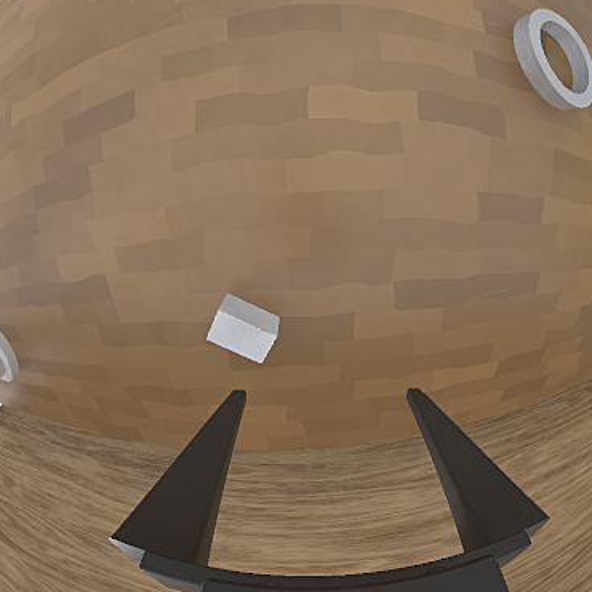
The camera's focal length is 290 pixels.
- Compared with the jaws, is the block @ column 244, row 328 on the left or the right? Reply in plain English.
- To reach the block @ column 244, row 328, the hand has to go left.
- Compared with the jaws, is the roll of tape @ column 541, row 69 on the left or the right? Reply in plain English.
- To reach the roll of tape @ column 541, row 69, the hand has to go right.
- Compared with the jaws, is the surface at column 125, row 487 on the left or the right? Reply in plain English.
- To reach the surface at column 125, row 487, the hand has to go left.
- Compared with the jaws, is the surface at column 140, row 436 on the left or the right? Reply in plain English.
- To reach the surface at column 140, row 436, the hand has to go left.
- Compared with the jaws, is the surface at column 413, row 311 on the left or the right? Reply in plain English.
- To reach the surface at column 413, row 311, the hand has to go right.
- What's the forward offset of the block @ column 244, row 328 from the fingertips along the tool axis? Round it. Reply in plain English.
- Projected onto the approach axis, the distance from the fingertips to the block @ column 244, row 328 comes to 0.08 m.
